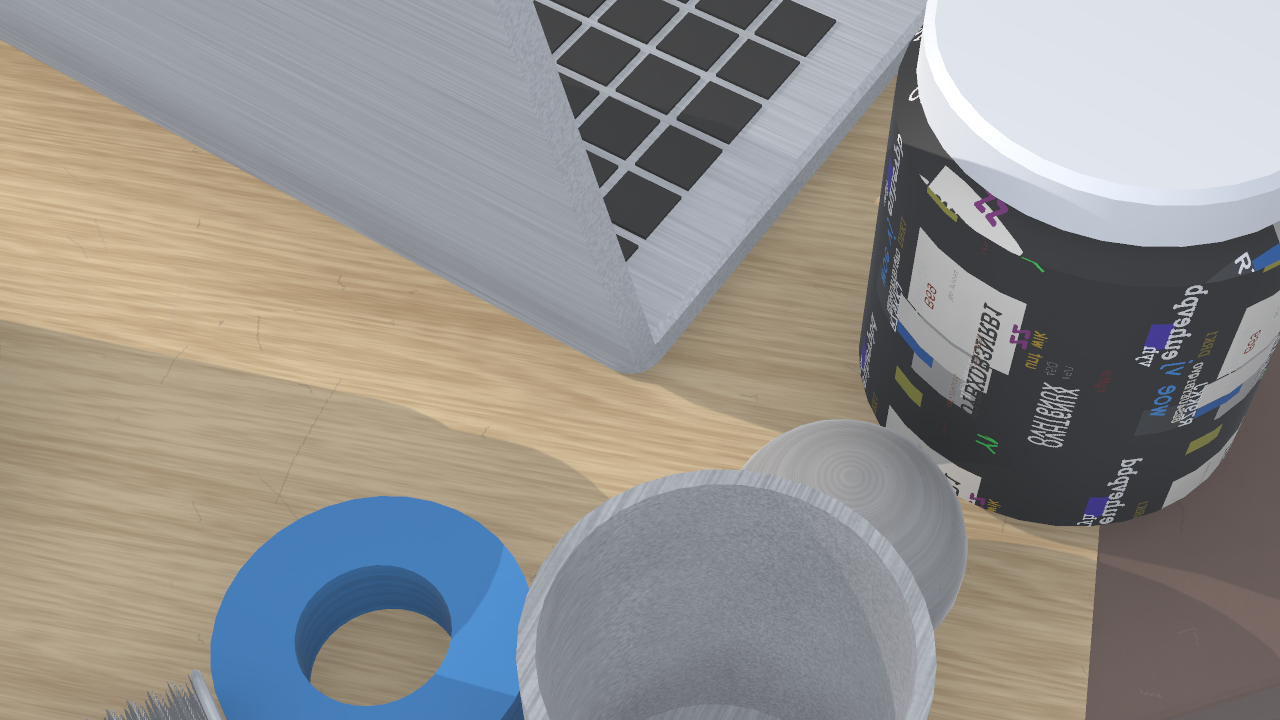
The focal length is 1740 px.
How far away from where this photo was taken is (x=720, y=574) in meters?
0.32

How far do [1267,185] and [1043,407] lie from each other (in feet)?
0.22

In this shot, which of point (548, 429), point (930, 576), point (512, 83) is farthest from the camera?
point (548, 429)

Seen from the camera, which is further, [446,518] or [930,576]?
[446,518]

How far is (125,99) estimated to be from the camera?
1.529 ft

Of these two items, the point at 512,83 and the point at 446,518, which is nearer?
the point at 512,83

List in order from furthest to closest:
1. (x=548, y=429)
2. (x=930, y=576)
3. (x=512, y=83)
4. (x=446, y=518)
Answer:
(x=548, y=429) > (x=446, y=518) > (x=930, y=576) > (x=512, y=83)

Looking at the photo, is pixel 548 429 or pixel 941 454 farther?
pixel 548 429

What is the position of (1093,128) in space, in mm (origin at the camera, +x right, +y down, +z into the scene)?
(81, -41, 311)

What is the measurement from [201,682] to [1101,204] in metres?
0.19

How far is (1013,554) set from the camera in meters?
0.39

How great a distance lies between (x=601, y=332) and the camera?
1.296 ft

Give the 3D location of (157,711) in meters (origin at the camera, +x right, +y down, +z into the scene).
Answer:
(-0.092, 0.067, 0.333)

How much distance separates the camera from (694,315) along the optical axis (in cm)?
42.2

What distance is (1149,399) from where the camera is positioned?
344 mm

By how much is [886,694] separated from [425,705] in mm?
95

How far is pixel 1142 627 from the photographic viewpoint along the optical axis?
374mm

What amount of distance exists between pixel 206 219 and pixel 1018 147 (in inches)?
8.89

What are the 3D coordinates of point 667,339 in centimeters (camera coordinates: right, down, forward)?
(0.7, -0.5, 41.4)

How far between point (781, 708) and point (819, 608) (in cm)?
4.8

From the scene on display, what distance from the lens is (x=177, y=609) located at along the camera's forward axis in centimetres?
38.0

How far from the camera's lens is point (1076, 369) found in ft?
1.11

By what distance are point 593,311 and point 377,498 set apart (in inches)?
2.45
